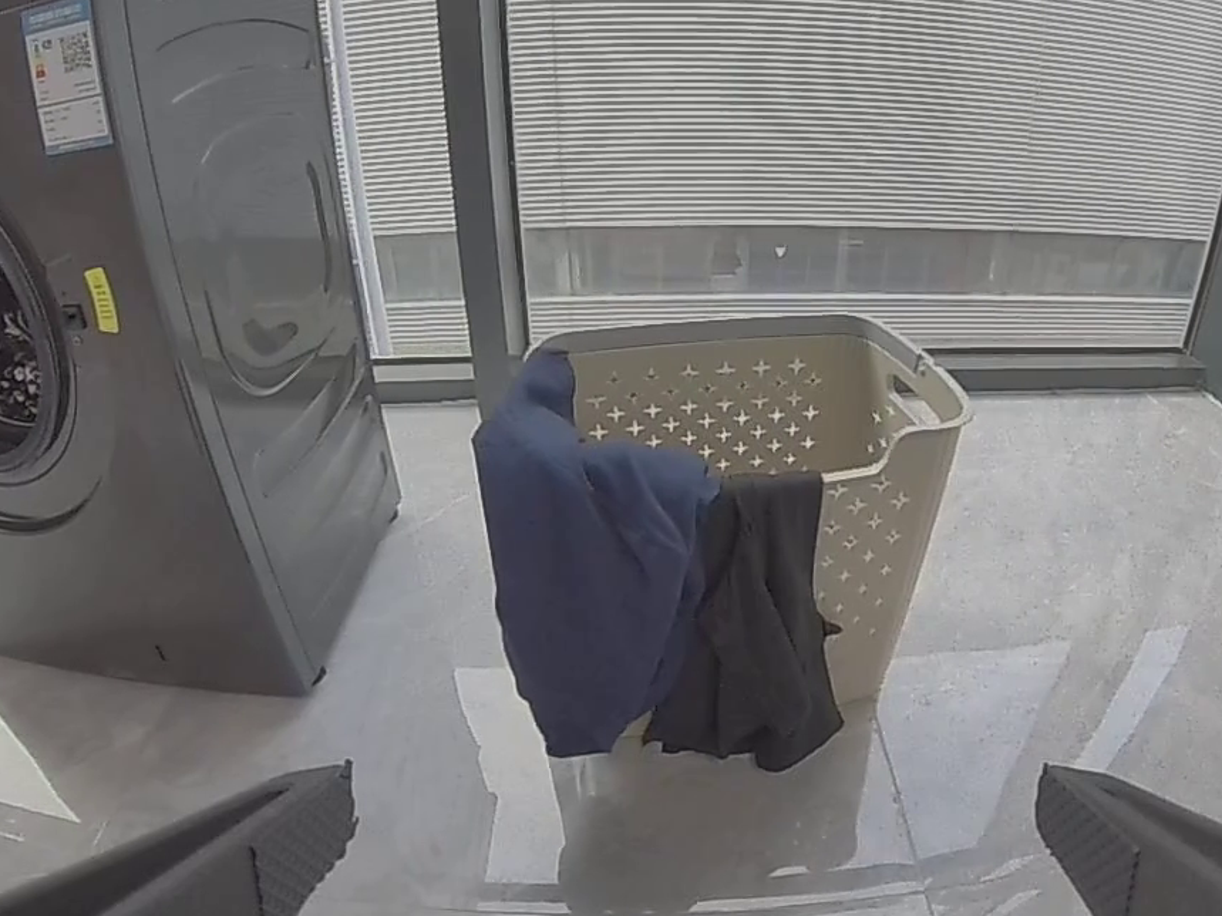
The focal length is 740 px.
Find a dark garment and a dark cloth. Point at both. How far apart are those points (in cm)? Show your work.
Dark garment: pixel (754, 689), depth ≈ 57.7 cm
Dark cloth: pixel (593, 529), depth ≈ 51.0 cm
Offset in the image plane ≈ 18.9 cm
Depth offset = 57.7 - 51.0 = 6.7 cm
Distance = √(offset in the image plane² + depth offset²) = √(18.9² + 6.7²) = 20.1 cm
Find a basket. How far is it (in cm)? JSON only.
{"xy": [803, 393], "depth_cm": 81.6}
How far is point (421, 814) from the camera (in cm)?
62.9
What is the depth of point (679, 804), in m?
0.647
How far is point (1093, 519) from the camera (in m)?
1.029
